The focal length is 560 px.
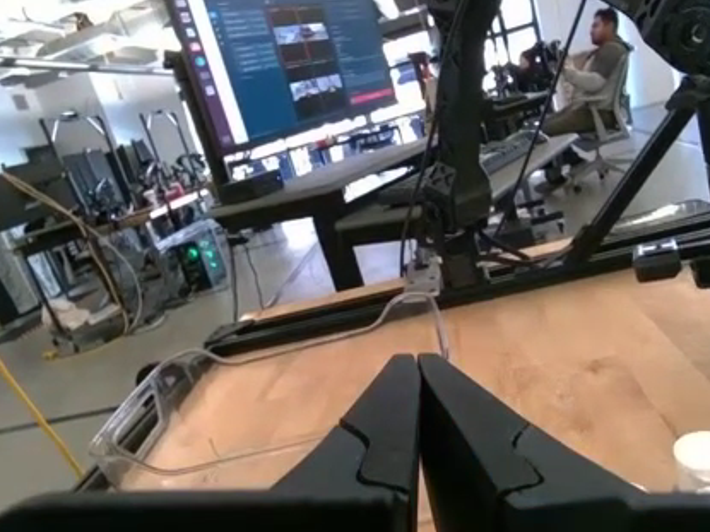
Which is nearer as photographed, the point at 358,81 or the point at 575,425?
the point at 575,425

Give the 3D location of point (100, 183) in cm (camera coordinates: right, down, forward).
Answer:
(-216.7, -69.6, 472.0)

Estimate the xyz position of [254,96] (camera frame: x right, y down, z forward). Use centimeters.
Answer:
(-23.0, -38.5, 126.9)

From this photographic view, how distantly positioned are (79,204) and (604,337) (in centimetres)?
454.2

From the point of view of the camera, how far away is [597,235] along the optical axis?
67.3 centimetres

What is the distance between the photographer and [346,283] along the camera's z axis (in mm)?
1251

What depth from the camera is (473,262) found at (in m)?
0.720

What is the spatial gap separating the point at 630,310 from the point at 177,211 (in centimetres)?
476.8

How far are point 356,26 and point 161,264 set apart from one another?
3511 mm

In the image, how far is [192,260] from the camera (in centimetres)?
471.9

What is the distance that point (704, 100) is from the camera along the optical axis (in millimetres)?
381

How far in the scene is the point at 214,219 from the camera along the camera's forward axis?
4.471ft

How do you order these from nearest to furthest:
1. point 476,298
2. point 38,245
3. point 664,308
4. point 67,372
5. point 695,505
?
point 695,505
point 664,308
point 476,298
point 67,372
point 38,245

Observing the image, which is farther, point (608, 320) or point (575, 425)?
point (608, 320)

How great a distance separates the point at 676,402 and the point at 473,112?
361 millimetres

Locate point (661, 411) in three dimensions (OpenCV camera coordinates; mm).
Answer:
(227, 108, 403)

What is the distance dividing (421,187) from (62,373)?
3.763 m

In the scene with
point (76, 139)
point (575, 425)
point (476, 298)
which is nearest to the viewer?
point (575, 425)

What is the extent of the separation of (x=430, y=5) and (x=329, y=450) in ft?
1.859

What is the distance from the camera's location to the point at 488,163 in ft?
3.894

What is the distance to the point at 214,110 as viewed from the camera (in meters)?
1.195

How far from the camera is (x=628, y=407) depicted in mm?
419

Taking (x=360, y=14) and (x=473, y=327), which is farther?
(x=360, y=14)
